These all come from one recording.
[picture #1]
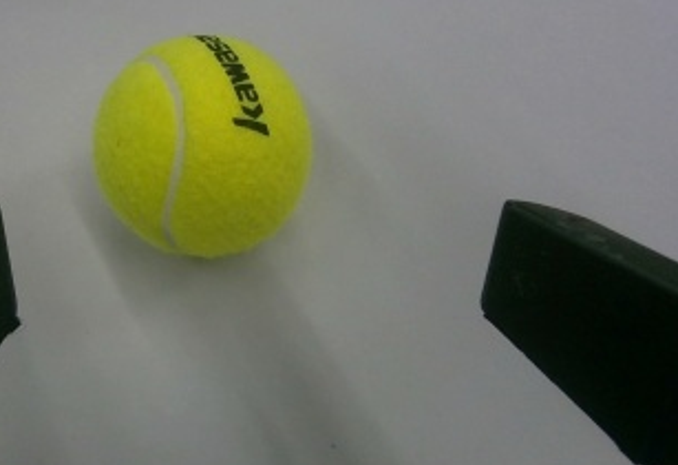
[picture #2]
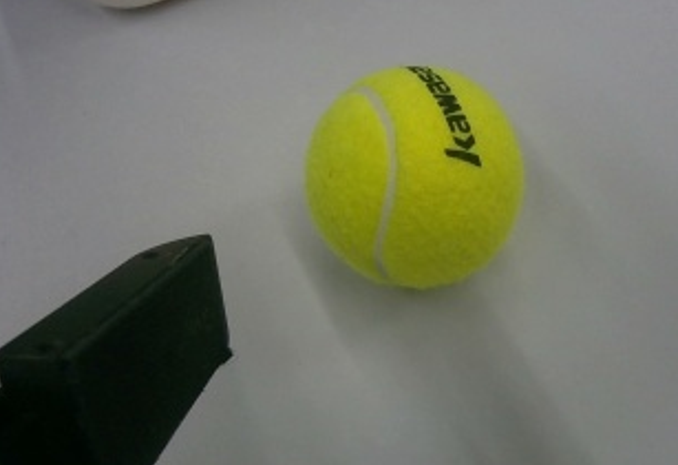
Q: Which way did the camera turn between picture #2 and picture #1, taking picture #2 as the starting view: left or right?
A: right
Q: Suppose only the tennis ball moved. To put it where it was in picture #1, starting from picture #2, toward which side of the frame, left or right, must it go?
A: left
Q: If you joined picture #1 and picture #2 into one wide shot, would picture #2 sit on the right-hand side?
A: no
